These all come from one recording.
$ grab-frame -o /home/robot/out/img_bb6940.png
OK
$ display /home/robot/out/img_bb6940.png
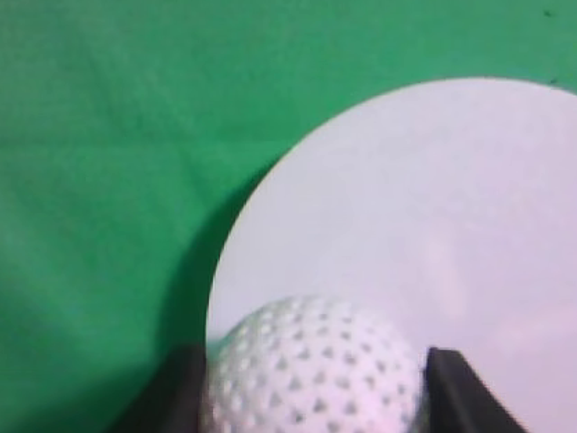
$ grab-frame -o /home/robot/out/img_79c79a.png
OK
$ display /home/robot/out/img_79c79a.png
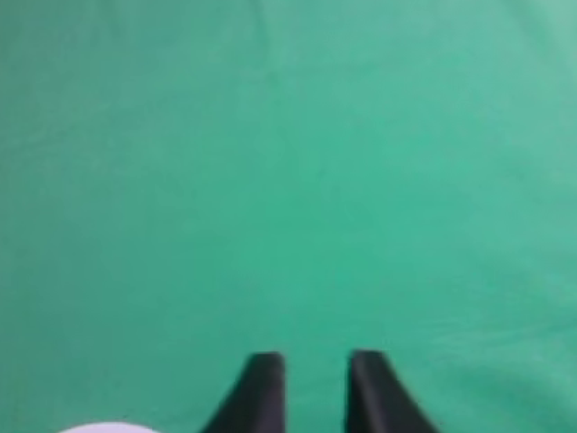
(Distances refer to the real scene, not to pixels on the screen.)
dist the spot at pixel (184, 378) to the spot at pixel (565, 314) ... 7.5 in
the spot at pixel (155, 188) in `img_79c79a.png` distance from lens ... 14.3 in
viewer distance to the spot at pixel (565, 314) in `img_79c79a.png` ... 13.0 in
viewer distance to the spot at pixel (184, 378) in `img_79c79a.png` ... 13.5 in
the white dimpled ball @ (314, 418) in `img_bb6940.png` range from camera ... 3.9 in
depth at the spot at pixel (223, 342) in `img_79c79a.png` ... 13.6 in
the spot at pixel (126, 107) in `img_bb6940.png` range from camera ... 7.4 in
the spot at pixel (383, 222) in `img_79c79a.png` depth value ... 13.7 in
